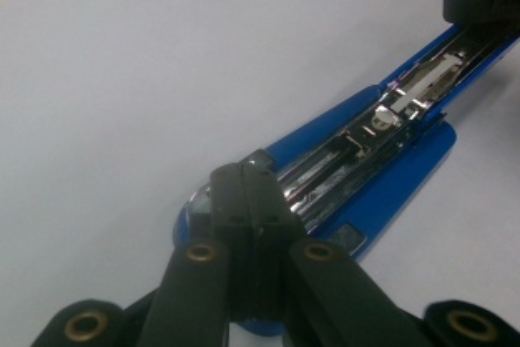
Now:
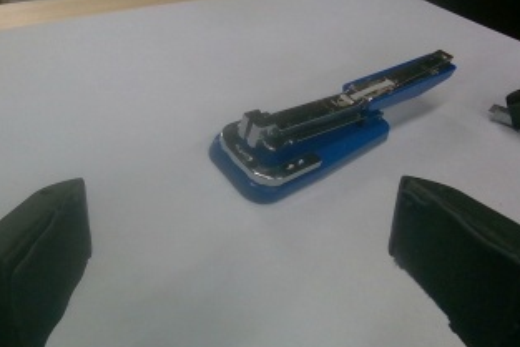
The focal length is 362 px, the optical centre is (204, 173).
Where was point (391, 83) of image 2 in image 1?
[454, 62]
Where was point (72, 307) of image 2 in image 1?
out of view
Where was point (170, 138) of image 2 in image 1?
[115, 221]
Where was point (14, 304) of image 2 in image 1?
on the gripper
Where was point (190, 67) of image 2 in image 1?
[138, 74]
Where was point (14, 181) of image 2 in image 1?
out of view
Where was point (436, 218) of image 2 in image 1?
on the gripper
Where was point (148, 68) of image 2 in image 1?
[75, 89]
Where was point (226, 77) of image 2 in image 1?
[194, 82]
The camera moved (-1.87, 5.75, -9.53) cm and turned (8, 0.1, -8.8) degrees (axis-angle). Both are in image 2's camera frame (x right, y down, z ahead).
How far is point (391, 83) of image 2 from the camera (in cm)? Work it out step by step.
Same point in image 1: (454, 62)
Lens distortion: small
Corrected for the turn = (454, 62) rotated by (-8, -0.1, 8.8) degrees = (457, 153)
Disparity in y = 153 - 83 = 70 px
Pixels from centre = 153 - 173 = -20 px
Depth = (focal length * move down - pixels from centre * move ahead) / disparity = (362 * 5.75 - (-20) * (-9.53)) / 70 = (2081.5 - 190.6) / 70 = 1890.9 / 70 = 27.0 cm
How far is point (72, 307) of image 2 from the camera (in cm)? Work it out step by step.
Same point in image 1: out of view, so can't triangulate
Depth by eye ~ 15.7 cm
